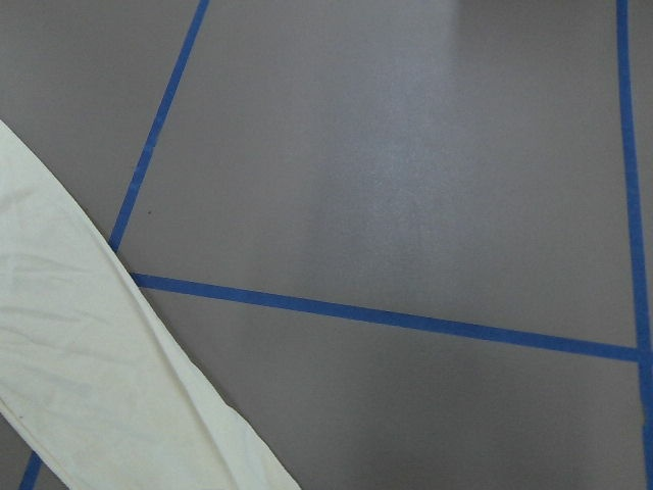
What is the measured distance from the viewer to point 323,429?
31.9 cm

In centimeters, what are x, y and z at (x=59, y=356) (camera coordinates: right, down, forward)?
(-19.7, 8.3, 34.6)

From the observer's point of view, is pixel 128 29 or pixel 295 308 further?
pixel 128 29

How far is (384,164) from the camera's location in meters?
0.391

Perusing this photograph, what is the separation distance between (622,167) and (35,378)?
18.80 inches

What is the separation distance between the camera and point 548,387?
1.051ft

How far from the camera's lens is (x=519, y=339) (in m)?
0.333

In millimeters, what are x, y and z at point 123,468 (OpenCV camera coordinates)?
(-137, 151, 316)

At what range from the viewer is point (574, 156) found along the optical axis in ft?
1.260

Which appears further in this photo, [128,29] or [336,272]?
[128,29]

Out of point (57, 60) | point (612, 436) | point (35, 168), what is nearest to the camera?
point (612, 436)

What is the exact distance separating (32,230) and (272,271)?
0.204 m

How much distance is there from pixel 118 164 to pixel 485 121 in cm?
31.5

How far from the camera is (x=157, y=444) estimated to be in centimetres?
32.0

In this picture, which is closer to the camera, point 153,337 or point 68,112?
point 153,337

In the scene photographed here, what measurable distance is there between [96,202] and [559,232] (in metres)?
0.372

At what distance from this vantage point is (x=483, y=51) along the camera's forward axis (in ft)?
1.405

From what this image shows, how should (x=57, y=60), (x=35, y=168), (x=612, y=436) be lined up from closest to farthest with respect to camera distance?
(x=612, y=436) < (x=35, y=168) < (x=57, y=60)

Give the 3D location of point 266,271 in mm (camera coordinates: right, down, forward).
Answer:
(-47, 21, 362)

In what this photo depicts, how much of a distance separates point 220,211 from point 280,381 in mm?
143

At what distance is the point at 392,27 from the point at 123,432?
1.339 feet

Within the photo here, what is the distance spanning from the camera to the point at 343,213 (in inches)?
14.82

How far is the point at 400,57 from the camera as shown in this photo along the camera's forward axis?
43.1 cm
